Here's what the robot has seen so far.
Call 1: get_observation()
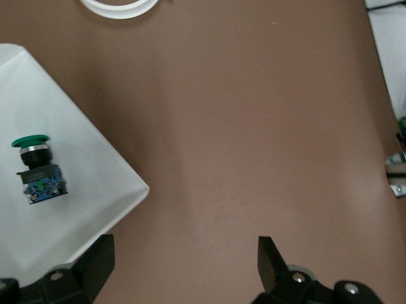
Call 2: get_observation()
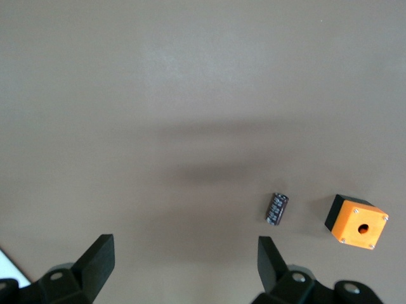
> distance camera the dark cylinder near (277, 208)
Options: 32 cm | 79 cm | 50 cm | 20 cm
50 cm
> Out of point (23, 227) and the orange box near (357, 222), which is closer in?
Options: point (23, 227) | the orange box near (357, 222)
the orange box near (357, 222)
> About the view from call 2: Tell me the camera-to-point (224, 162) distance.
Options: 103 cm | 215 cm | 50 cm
50 cm
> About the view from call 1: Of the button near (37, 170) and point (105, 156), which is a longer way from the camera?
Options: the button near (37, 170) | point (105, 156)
point (105, 156)
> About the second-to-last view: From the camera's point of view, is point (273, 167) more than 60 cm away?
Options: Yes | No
No
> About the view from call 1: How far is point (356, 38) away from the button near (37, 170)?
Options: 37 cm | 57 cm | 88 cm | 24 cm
57 cm
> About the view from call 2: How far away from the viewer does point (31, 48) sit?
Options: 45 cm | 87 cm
45 cm
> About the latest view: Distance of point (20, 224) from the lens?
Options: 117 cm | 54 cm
54 cm
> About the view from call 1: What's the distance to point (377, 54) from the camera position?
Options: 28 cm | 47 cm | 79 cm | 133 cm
47 cm
